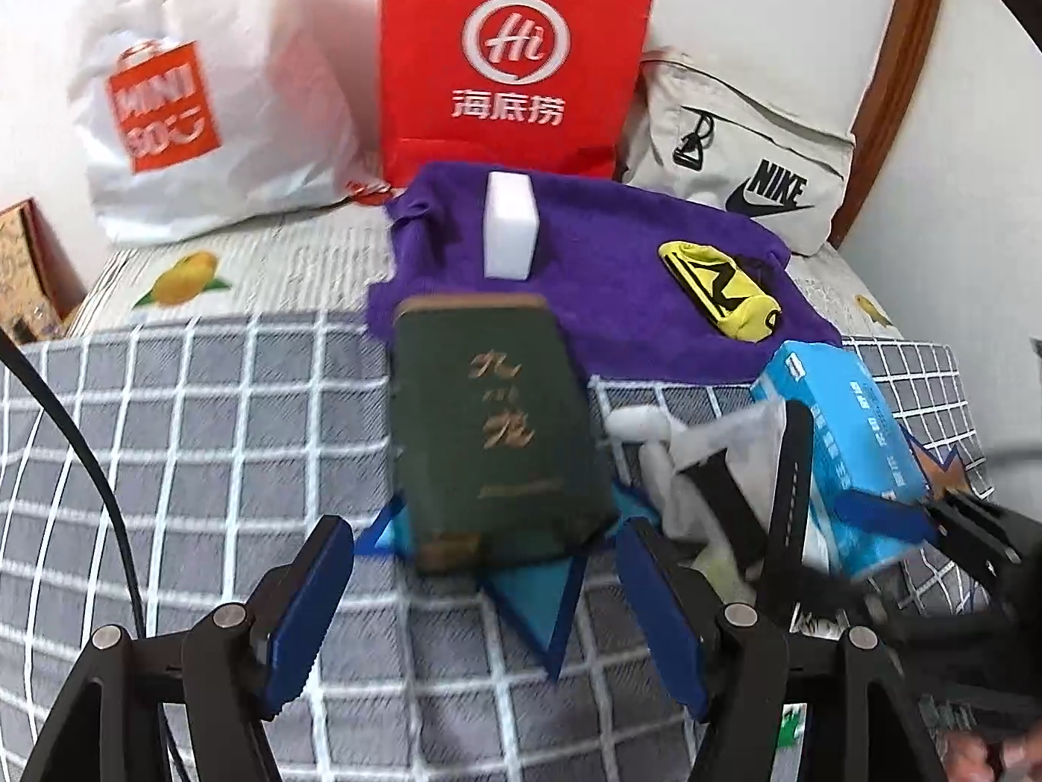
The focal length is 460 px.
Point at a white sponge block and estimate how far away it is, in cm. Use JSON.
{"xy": [510, 233], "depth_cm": 28.6}
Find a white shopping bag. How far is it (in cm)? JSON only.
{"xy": [193, 95], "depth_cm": 20.9}
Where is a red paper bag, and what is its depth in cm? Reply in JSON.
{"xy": [514, 42], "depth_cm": 28.7}
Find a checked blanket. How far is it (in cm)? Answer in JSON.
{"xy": [193, 453], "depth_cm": 21.1}
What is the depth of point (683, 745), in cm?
15.4
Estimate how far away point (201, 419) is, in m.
0.220
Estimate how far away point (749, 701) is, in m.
0.050
